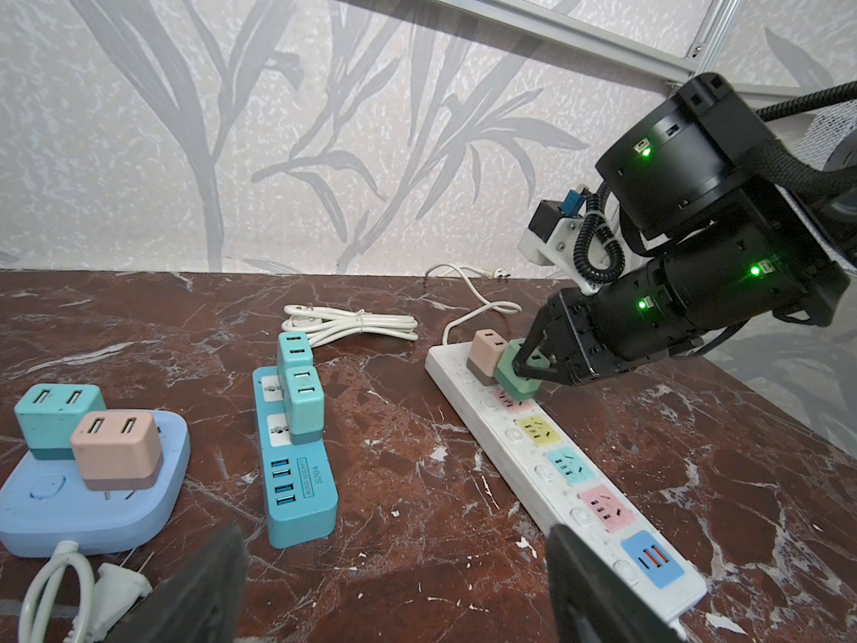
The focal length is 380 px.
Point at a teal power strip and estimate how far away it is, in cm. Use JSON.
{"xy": [298, 478], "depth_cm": 28.6}
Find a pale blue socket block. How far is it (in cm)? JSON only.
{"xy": [53, 406], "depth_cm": 24.5}
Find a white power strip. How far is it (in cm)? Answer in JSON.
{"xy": [559, 485], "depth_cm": 32.7}
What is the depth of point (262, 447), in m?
0.302
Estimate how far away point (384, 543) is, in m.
0.290
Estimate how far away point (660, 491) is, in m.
0.384
